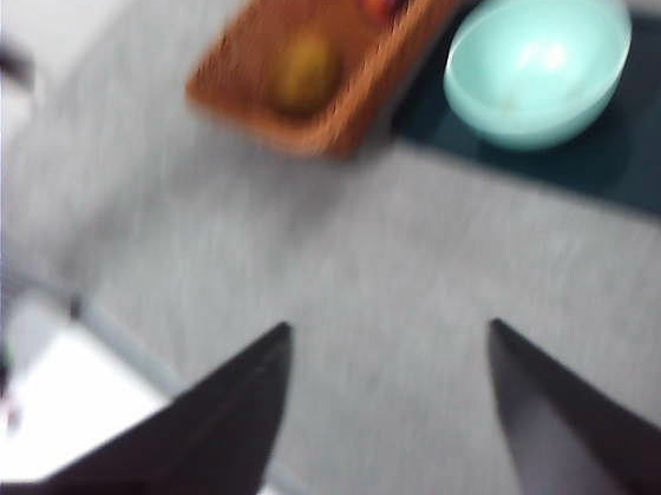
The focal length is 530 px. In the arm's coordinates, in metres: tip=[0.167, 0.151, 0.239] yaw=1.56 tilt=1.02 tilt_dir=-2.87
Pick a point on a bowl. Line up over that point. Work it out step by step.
Bowl: pixel (538, 53)
Going straight down, the gripper lands at: (553, 473)
Error right in the picture ≈ 0.042 m, after correcting for the viewing angle (in raw pixels, the point is left of the landing spot)
Error up in the picture ≈ 0.291 m
Picture right, in the arm's axes = (cos(yaw), sin(yaw)) = (cos(1.56), sin(1.56)) = (0.011, 1.000)
Picture up, in the arm's axes = (-sin(yaw), cos(yaw)) = (-1.000, 0.011)
Move = error right × picture right + error up × picture up = 0.042 × (0.011, 1.000) + 0.291 × (-1.000, 0.011) = (-0.291, 0.045) m
Goal = tip + move = (0.167, 0.151) + (-0.291, 0.045) = (-0.124, 0.196) m
Distance to move = √((-0.291)² + 0.045²) = 0.294 m
Lined up to begin with (within 0.02 m)? 0.294 ≥ 0.02, so no
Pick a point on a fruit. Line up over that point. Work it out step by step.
Fruit: pixel (305, 70)
Going straight down, the gripper lands at: (553, 473)
Error right in the picture ≈ -0.146 m
Error up in the picture ≈ 0.313 m
Picture right, in the arm's axes = (cos(yaw), sin(yaw)) = (cos(1.56), sin(1.56)) = (0.011, 1.000)
Picture up, in the arm's axes = (-sin(yaw), cos(yaw)) = (-1.000, 0.011)
Move = error right × picture right + error up × picture up = -0.146 × (0.011, 1.000) + 0.313 × (-1.000, 0.011) = (-0.315, -0.143) m
Goal = tip + move = (0.167, 0.151) + (-0.315, -0.143) = (-0.148, 0.008) m
Distance to move = √((-0.315)² + (-0.143)²) = 0.346 m
Lined up to begin with (within 0.02 m)? 0.346 ≥ 0.02, so no
